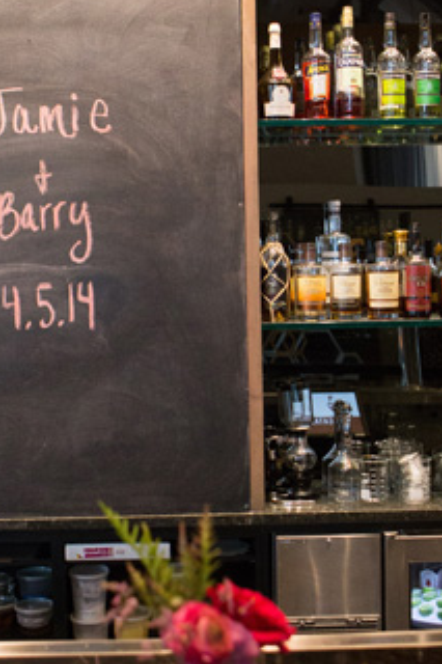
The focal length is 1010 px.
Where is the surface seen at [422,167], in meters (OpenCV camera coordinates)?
(0.63, -0.52, 3.14)

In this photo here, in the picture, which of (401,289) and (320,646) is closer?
(320,646)

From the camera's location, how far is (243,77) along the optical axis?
8.87 feet

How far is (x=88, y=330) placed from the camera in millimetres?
2701

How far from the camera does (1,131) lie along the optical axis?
265cm

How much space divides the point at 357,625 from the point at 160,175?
1302 mm

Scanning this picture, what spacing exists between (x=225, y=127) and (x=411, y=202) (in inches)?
29.7

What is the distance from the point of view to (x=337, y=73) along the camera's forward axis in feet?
9.46

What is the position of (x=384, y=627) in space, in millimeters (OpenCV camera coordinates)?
(428, 773, 2756)

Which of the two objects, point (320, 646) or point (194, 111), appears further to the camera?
point (194, 111)

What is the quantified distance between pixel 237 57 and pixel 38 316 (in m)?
0.88

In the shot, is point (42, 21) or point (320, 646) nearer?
point (320, 646)

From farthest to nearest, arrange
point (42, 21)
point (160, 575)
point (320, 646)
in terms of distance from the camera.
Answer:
point (42, 21)
point (320, 646)
point (160, 575)

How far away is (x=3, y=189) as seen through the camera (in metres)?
2.66

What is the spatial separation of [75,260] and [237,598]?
5.38ft

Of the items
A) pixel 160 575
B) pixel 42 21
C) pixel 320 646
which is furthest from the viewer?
pixel 42 21

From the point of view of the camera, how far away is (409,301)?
294 cm

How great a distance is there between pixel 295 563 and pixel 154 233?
95cm

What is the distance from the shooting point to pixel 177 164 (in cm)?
269

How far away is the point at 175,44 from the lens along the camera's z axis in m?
2.68

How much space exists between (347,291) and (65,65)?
1017 mm

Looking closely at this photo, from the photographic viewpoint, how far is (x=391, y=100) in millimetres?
2886

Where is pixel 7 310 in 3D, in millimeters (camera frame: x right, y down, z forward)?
(-572, -60, 2684)
